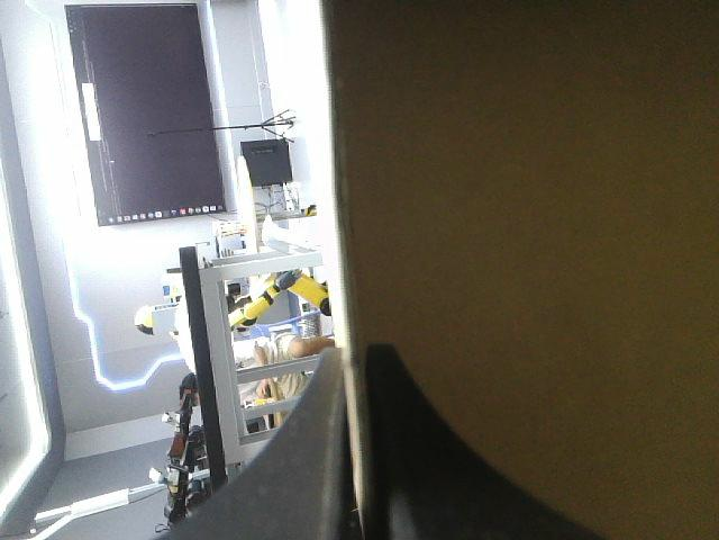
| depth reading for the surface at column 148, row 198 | 482 cm. |
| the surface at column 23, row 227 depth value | 454 cm. |
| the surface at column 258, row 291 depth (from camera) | 318 cm. |
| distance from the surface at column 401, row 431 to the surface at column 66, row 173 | 522 cm. |
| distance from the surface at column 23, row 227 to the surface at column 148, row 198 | 98 cm. |
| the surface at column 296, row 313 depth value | 460 cm. |
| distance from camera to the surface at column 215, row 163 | 492 cm. |
